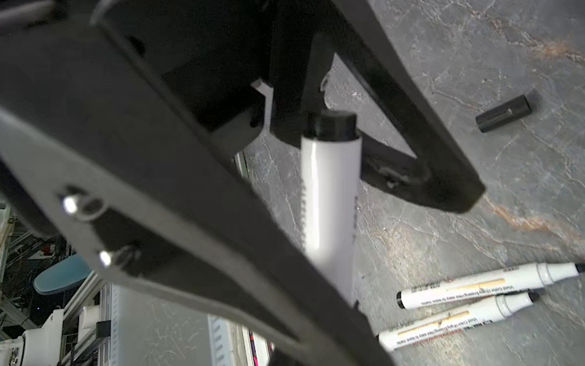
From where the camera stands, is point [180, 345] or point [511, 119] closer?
point [511, 119]
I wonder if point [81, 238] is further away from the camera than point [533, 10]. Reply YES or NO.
NO
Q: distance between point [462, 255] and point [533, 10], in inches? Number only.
7.0
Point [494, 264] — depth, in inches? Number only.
8.8
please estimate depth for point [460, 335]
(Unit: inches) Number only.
9.3
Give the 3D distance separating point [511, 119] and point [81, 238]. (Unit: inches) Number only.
9.9
